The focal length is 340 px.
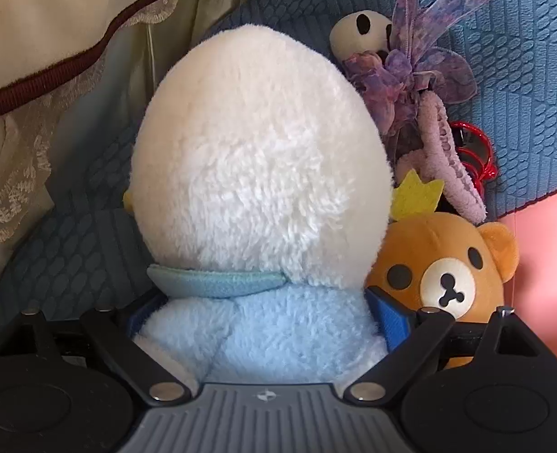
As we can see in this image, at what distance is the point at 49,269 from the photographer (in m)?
0.159

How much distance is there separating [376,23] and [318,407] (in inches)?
10.40

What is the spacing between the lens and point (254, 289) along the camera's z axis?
100 millimetres

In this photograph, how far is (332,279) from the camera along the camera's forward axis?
0.355ft

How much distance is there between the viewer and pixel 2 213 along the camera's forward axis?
119mm

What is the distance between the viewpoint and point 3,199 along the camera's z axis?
0.116 m

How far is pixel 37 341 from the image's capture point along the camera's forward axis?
70mm

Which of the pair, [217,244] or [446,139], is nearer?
[217,244]

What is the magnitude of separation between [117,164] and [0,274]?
10.3 centimetres

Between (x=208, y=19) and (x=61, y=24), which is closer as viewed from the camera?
(x=61, y=24)

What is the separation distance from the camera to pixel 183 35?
0.258m

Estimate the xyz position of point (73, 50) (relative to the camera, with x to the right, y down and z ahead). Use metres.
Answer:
(-0.087, -0.074, 0.111)

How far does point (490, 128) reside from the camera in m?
0.276

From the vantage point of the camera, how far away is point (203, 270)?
4.15 inches

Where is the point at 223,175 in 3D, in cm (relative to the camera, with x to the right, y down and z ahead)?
(-1.7, -1.5, 10.0)

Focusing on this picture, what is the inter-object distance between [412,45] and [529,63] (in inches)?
4.55

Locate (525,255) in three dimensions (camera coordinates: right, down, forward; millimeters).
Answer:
(273, 35, 303)

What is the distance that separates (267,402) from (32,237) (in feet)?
0.577

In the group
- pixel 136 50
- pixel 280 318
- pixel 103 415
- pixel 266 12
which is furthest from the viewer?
pixel 266 12

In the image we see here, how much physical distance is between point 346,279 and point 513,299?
29.8 centimetres

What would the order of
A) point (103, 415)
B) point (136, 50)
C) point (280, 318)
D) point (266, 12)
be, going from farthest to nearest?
point (266, 12) → point (136, 50) → point (280, 318) → point (103, 415)

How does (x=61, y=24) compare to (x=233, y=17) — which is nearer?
(x=61, y=24)

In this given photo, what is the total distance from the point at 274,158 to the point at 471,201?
21.0cm
